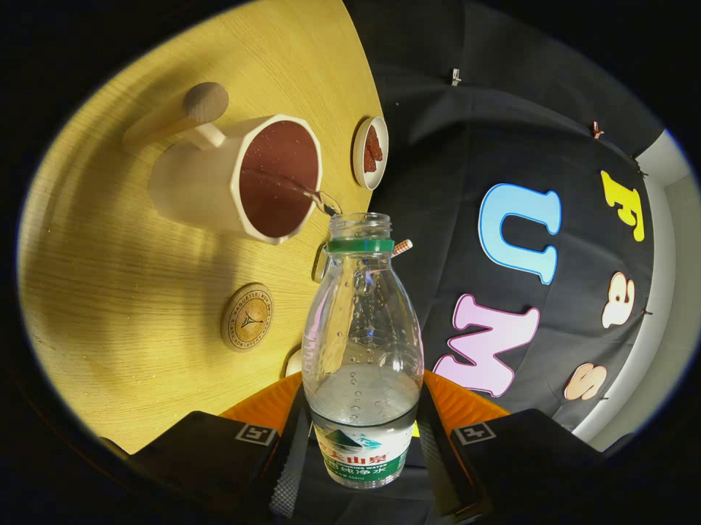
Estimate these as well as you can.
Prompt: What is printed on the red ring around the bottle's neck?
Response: The ring is green, not red.

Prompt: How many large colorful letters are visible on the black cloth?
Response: There are five letters visible on the black cloth.

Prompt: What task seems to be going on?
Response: The gripper seems to be pouring water from a plastic bottle into a mug.

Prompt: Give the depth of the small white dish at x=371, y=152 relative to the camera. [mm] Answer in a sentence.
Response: From where the picture was taken, the small white dish at x=371, y=152 is about 514mm away.

